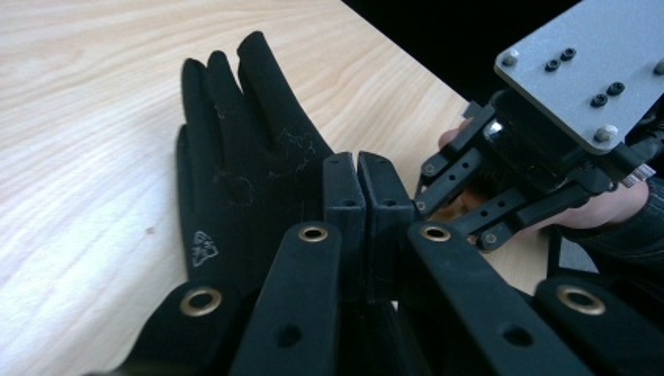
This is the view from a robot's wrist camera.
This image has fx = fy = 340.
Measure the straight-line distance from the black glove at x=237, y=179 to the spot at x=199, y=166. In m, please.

0.023 m

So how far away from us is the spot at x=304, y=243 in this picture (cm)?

Close to 7.4 cm.

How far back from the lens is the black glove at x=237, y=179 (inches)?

Close to 7.3 in.

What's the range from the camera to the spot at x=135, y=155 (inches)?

The camera is 7.3 in from the spot at x=135, y=155.

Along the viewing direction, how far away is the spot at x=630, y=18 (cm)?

The camera is 13.3 cm from the spot at x=630, y=18.

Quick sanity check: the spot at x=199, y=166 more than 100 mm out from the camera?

yes

